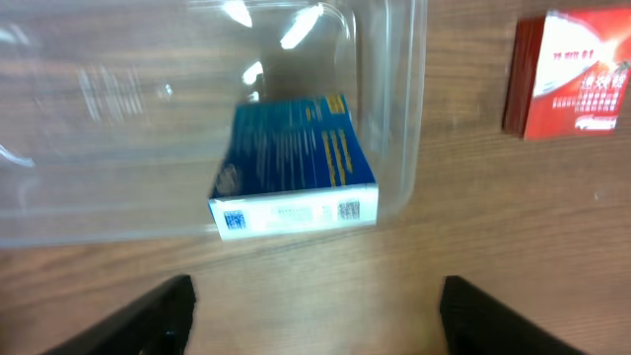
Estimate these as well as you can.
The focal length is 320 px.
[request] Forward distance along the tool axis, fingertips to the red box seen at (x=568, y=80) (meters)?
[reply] 0.161 meters.
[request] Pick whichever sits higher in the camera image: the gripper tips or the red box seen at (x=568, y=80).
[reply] The red box seen at (x=568, y=80).
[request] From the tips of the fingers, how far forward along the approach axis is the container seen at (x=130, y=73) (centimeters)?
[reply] 17.2 centimeters.
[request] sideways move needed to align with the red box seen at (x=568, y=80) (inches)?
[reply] Right by 7.1 inches.
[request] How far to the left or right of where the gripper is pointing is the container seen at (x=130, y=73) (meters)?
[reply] Left by 0.136 meters.
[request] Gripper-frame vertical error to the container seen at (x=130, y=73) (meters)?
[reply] Up by 0.043 meters.
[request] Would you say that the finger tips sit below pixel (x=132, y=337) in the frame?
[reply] No.
